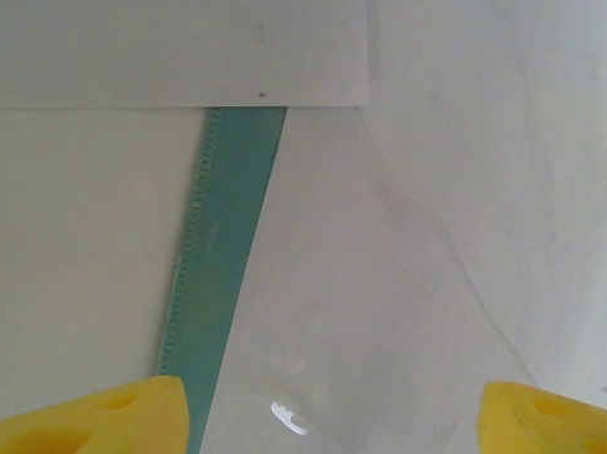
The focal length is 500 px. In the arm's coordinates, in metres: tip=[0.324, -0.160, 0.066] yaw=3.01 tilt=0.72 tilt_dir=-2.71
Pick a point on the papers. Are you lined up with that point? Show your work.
Papers: pixel (497, 138)
Going straight down, the gripper lands at: (217, 330)
Error right in the picture ~ 0.117 m
Error up in the picture ~ 0.058 m
Picture right, in the arm's axes = (cos(yaw), sin(yaw)) = (cos(3.01), sin(3.01)) = (-0.991, 0.131)
Picture up, in the arm's axes = (-sin(yaw), cos(yaw)) = (-0.131, -0.991)
Move = error right * picture right + error up * picture up = 0.117 * (-0.991, 0.131) + 0.058 * (-0.131, -0.991) = (-0.124, -0.042) m
New position = tip + move = (0.324, -0.160) + (-0.124, -0.042) = (0.200, -0.202) m
Distance to move = sqrt((-0.124)**2 + (-0.042)**2) = 0.131 m
Lined up (within 0.02 m)? 0.131 >= 0.02, so no
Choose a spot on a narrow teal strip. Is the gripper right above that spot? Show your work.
Narrow teal strip: pixel (224, 227)
Going straight down, the gripper lands at: (217, 330)
Error right in the picture ~ 0.003 m
Error up in the picture ~ 0.030 m
Picture right, in the arm's axes = (cos(yaw), sin(yaw)) = (cos(3.01), sin(3.01)) = (-0.991, 0.131)
Picture up, in the arm's axes = (-sin(yaw), cos(yaw)) = (-0.131, -0.991)
Move = error right * picture right + error up * picture up = 0.003 * (-0.991, 0.131) + 0.030 * (-0.131, -0.991) = (-0.007, -0.029) m
New position = tip + move = (0.324, -0.160) + (-0.007, -0.029) = (0.317, -0.189) m
Distance to move = sqrt((-0.007)**2 + (-0.029)**2) = 0.030 m
Lined up (within 0.02 m)? 0.030 >= 0.02, so no
